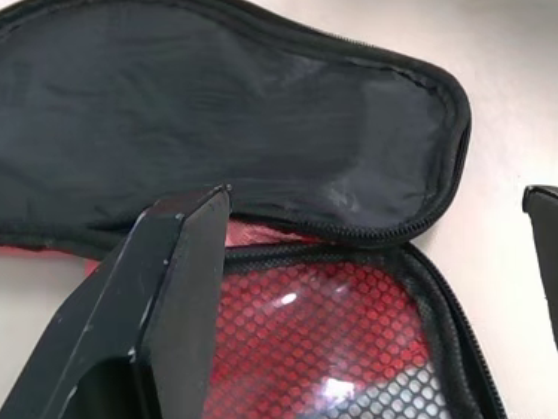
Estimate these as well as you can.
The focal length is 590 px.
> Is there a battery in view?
no
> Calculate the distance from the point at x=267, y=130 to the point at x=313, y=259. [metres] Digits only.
0.071
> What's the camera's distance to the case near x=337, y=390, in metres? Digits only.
0.173
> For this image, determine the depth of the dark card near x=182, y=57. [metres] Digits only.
dark card not visible
